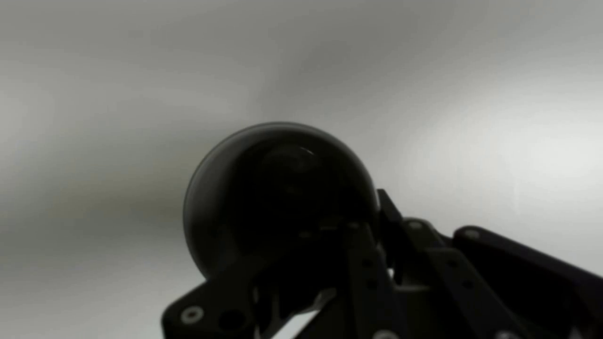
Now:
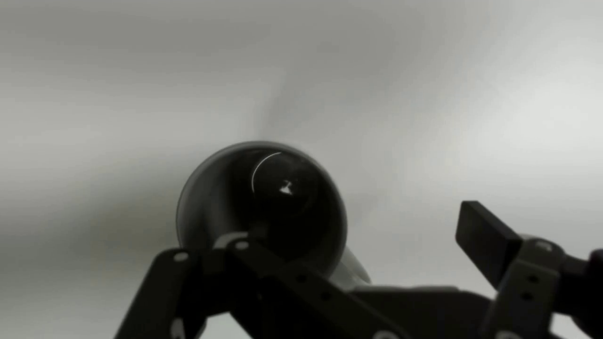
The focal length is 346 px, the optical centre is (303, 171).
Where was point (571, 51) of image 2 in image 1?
out of view
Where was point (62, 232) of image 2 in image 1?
out of view
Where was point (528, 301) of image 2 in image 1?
on the gripper
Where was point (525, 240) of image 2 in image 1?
on the gripper
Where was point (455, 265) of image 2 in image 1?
out of view
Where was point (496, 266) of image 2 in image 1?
on the gripper
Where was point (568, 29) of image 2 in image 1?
out of view
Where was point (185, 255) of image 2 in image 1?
on the gripper
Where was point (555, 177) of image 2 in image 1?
out of view
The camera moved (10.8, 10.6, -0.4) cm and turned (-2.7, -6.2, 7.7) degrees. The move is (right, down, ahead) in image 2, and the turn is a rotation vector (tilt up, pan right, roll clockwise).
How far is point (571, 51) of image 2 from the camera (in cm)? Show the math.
Same point in image 1: out of view, so can't triangulate
Depth by eye ≈ 26.5 cm
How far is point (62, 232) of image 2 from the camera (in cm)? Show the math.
Same point in image 1: out of view, so can't triangulate
Depth by eye ≈ 30.6 cm
